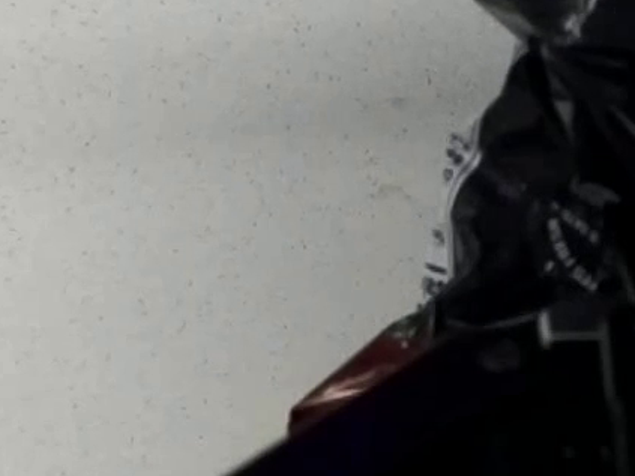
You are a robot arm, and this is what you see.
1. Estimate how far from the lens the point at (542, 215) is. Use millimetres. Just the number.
162
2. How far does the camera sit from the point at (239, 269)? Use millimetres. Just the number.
740
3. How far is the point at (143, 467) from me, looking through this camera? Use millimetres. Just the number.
809
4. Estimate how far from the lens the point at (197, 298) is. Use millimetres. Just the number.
750
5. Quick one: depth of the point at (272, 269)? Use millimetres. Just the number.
739
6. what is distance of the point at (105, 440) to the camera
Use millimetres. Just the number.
800
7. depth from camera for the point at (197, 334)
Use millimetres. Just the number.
762
